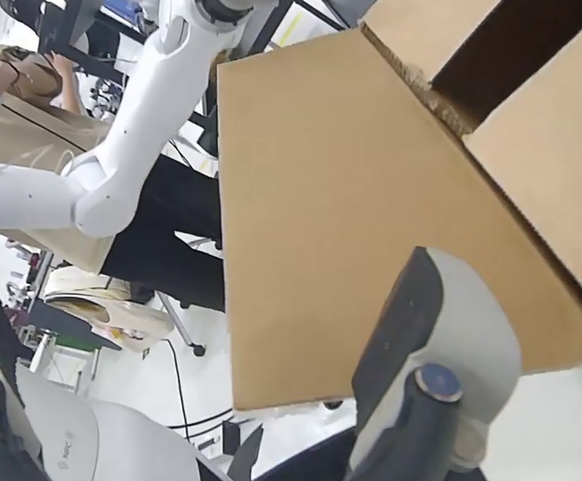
* **the spot at 346,103 camera range:** 250 mm
* **depth to the spot at 299,172:** 220 mm
* **deeper of the spot at 269,265 and the spot at 428,251:** the spot at 269,265
* **camera proximity the spot at 418,332 vs the spot at 355,187:** the spot at 418,332
